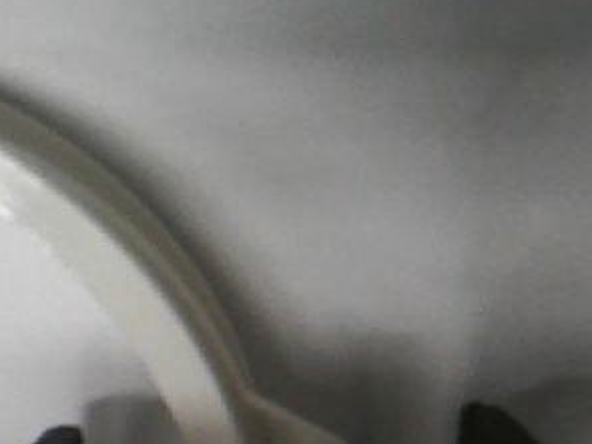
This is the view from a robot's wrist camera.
Is the surface at <360, 388> more than 11 inches from where the picture was taken? Reply YES or NO. -> NO
Of the surface at <370, 442> and the surface at <17, 153>, which one is farther from the camera? -> the surface at <370, 442>
Can you tell how far the surface at <512, 342> is from the camera in inches? Round it. Spell it out. -> five inches
Are the camera and the surface at <408, 394> separated by more than 2.7 inches? Reply YES or NO. -> YES
Check whether the distance from the camera to the surface at <287, 238> is below 2.2 inches. Reply YES or NO. -> NO
camera to the surface at <336, 43> distance pls
[inches] Round it. Spell it out. -> five inches
